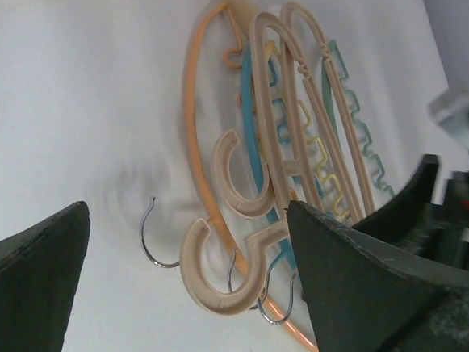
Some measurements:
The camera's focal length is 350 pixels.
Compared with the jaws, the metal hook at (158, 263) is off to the left.
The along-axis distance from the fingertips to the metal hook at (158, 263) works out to thirty-five millimetres.
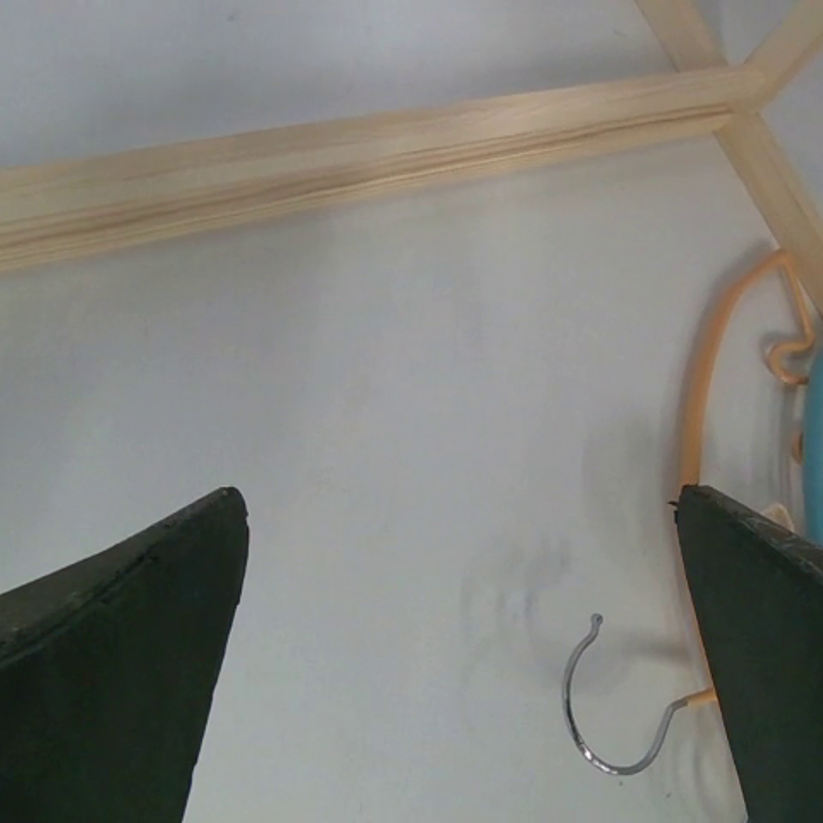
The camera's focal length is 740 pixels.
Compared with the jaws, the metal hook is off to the right.
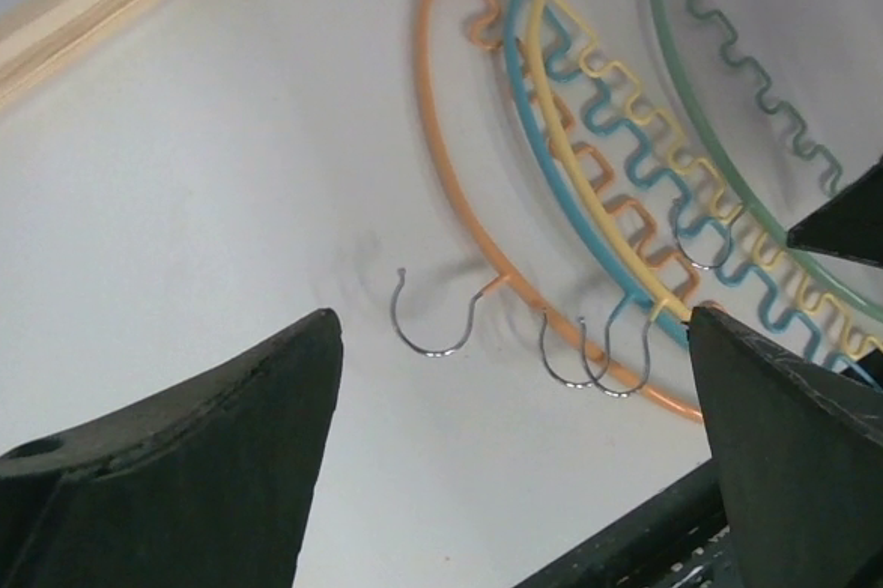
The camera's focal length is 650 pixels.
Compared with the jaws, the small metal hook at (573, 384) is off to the right.
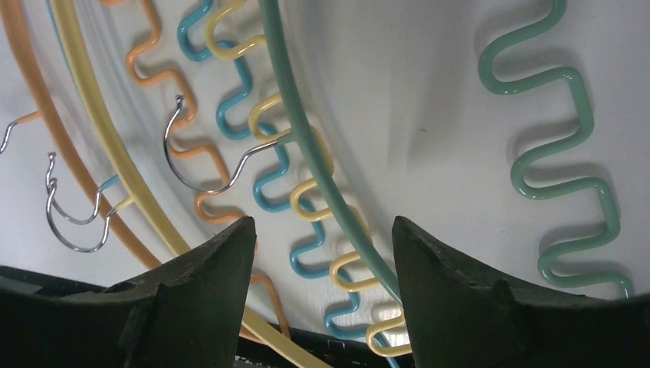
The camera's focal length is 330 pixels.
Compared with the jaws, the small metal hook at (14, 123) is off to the left.
